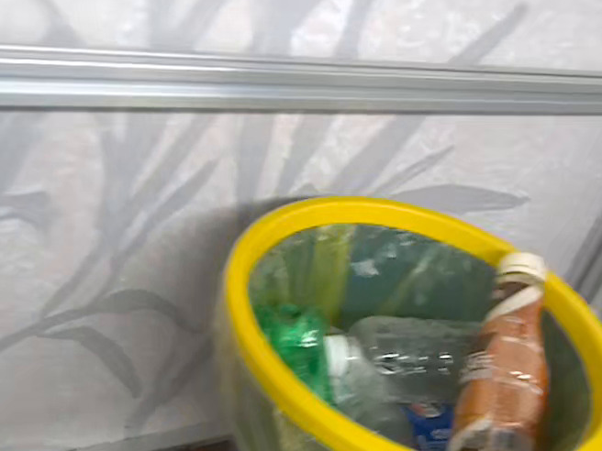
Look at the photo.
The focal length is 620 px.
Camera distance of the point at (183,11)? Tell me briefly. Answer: The camera is separated from the point at (183,11) by 0.463m.
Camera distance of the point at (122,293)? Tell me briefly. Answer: The camera is separated from the point at (122,293) by 0.567m.
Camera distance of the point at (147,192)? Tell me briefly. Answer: The camera is separated from the point at (147,192) by 0.526m.
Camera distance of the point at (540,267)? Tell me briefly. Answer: The camera is separated from the point at (540,267) by 0.492m.
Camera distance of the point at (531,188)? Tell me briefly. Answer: The camera is separated from the point at (531,188) by 0.755m.
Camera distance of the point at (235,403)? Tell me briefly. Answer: The camera is separated from the point at (235,403) by 0.414m.
